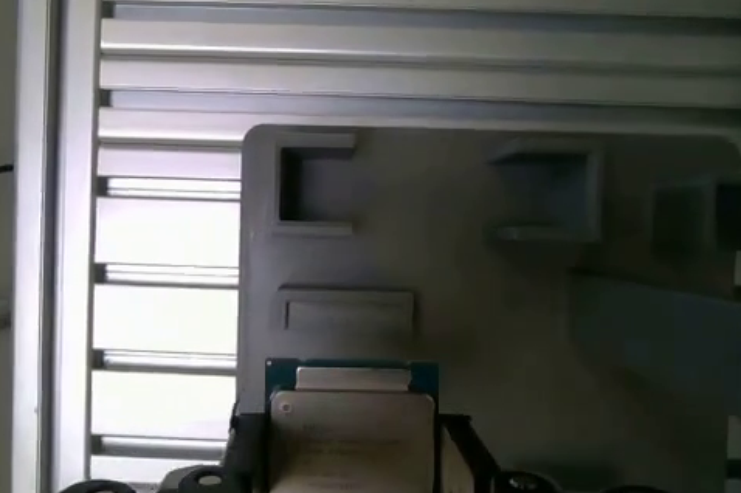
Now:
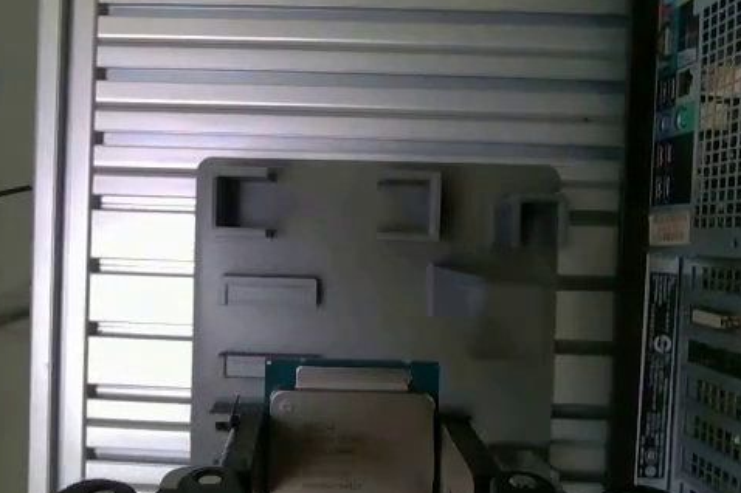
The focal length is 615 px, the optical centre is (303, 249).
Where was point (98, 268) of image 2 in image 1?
[104, 277]
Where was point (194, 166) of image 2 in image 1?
[239, 137]
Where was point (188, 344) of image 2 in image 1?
[230, 380]
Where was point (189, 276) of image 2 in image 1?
[233, 289]
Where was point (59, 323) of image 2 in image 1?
[52, 350]
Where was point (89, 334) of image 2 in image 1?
[92, 364]
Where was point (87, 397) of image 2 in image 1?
[90, 447]
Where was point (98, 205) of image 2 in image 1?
[104, 191]
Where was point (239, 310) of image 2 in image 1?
[305, 336]
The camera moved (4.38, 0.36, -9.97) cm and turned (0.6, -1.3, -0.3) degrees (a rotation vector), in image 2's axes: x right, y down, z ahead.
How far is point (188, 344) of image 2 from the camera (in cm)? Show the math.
In image 1: (230, 380)
Lens distortion: small
With the camera's turn undone = (230, 380) rotated by (-0.6, 1.3, 0.3) degrees = (243, 386)
Parallax in x = 243 - 188 = 55 px
Pixels from centre = 243 - 303 = -60 px
Depth = (focal length · move right - pixels from centre · move ahead) / parallax = (615 · 4.38 - (-60) · (-9.97)) / 55 = (2693.7 - 598.2) / 55 = 2095.5 / 55 = 38.1 cm
